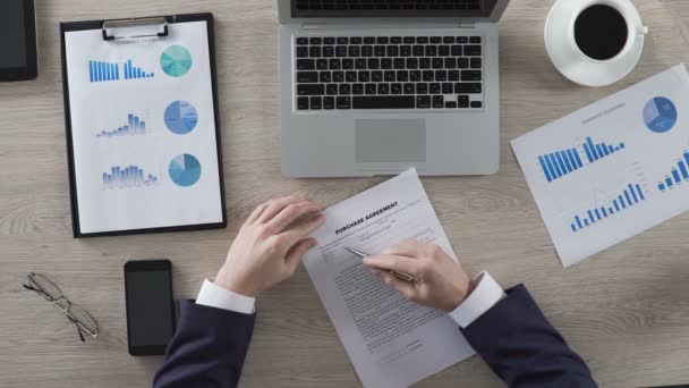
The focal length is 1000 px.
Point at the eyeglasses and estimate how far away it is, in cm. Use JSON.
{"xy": [64, 304], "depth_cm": 148.8}
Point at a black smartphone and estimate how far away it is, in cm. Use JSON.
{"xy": [149, 306], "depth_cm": 147.5}
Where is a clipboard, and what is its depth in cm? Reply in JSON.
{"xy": [135, 124], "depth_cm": 147.6}
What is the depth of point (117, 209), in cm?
148.3
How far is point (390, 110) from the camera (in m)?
1.466
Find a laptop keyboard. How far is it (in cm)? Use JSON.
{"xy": [388, 72], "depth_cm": 146.2}
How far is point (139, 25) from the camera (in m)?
1.474
